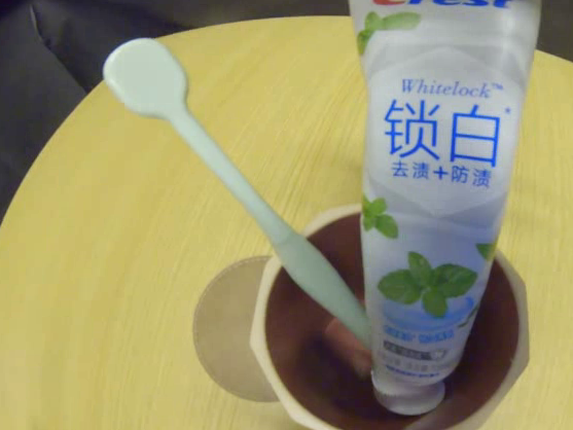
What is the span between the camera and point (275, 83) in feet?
0.847

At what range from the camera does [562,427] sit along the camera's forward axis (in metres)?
0.100

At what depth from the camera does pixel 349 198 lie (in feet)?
0.646

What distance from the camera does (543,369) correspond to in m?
0.120

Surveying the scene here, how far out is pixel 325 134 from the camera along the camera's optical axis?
0.721 feet

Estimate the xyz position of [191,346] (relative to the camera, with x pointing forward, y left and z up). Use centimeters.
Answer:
(17.7, 5.8, -8.0)

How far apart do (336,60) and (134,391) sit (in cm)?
31.2

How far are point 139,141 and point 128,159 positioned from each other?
2.1 centimetres

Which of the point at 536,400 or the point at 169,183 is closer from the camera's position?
the point at 536,400

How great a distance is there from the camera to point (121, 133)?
0.977 ft

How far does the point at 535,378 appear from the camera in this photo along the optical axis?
0.119 metres

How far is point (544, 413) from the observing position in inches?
4.24

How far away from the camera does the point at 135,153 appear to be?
271 mm

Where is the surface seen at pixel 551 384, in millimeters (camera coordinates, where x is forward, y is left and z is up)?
(114, -137, -92)

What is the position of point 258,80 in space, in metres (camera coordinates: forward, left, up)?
(0.266, 0.029, 0.130)

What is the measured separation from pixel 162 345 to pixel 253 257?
0.082 metres

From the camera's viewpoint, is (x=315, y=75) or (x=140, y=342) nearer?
(x=140, y=342)

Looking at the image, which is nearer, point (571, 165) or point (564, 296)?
point (564, 296)

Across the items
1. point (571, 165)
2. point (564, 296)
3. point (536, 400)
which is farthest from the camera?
point (571, 165)

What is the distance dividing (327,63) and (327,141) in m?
0.101

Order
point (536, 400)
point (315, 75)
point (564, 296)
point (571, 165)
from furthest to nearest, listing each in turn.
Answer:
point (315, 75), point (571, 165), point (564, 296), point (536, 400)

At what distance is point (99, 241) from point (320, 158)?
18.0cm

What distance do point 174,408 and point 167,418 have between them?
0.034 ft
